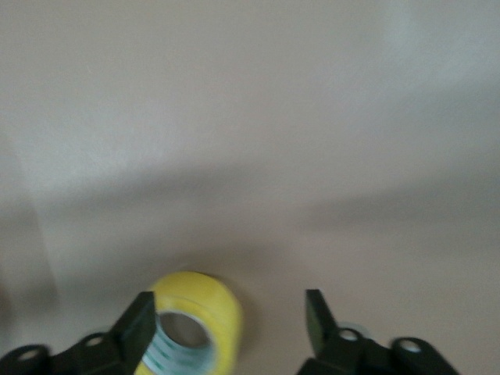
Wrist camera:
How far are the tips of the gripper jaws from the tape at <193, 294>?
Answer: ~5.4 in
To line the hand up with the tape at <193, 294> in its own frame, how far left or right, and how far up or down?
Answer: left 1.7 in, then down 2.2 in
